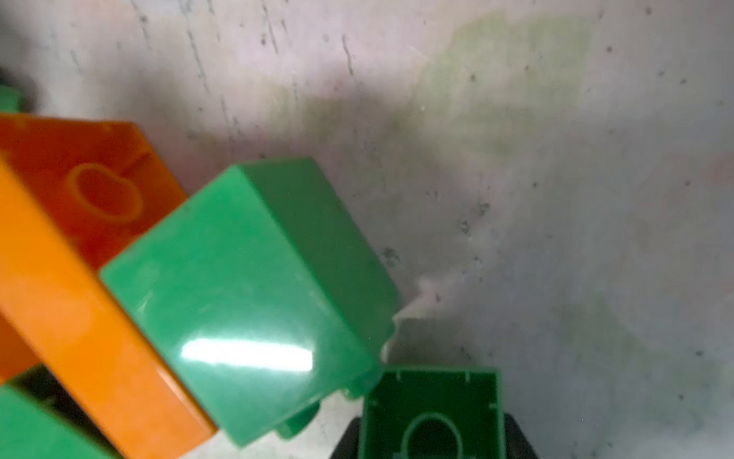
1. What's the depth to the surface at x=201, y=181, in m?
0.095m
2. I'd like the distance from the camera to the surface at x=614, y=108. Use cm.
7.1cm
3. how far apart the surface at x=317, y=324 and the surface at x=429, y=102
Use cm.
5.0cm
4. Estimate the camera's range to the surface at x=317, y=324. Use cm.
6.2cm
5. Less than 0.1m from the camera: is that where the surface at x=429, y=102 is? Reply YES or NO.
YES
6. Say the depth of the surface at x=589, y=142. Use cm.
7.3cm
